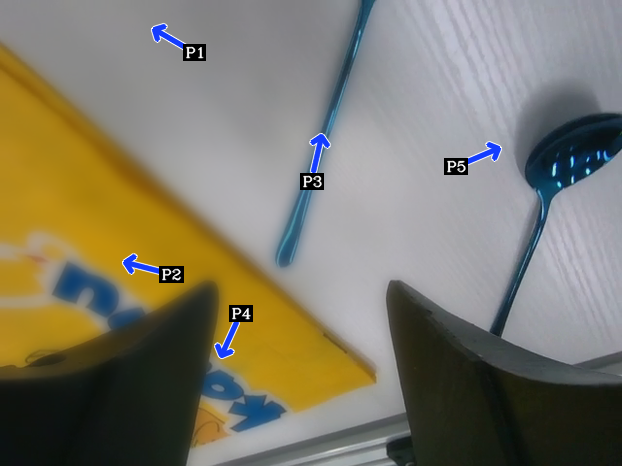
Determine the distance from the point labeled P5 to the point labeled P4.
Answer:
24.9 cm.
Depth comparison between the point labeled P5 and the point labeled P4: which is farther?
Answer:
The point labeled P4.
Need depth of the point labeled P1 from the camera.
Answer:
17.0 cm.
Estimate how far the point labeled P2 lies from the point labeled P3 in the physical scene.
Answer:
15.8 cm.
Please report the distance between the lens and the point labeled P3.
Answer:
19.5 cm.
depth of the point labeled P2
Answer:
25.4 cm.
